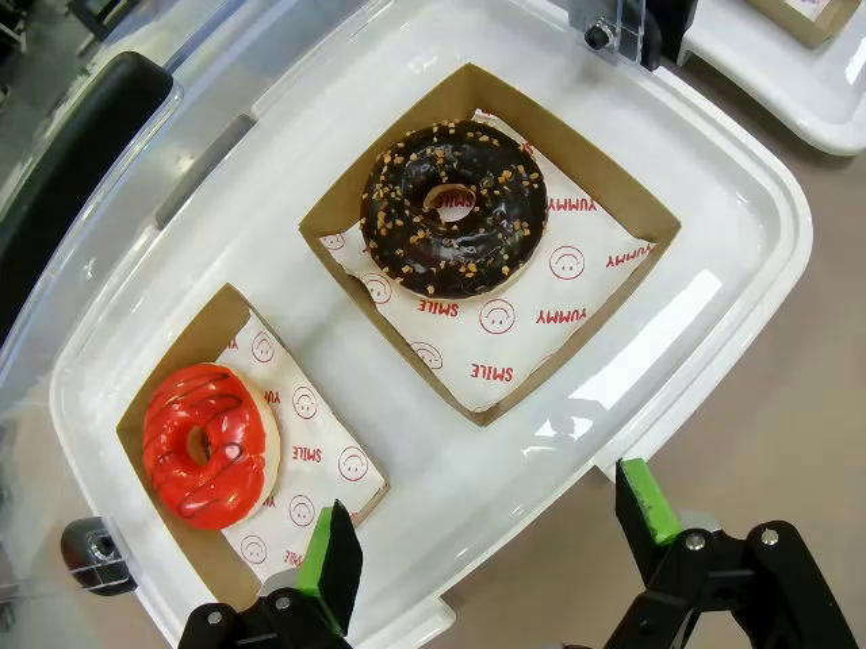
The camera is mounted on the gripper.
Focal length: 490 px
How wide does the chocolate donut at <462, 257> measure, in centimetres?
~8.9 centimetres
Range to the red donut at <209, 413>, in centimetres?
~24.3 centimetres
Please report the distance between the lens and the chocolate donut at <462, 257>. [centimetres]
~22.0 centimetres
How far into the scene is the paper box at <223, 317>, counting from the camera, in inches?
~10.5 inches
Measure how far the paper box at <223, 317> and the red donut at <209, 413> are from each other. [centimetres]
~5.7 centimetres
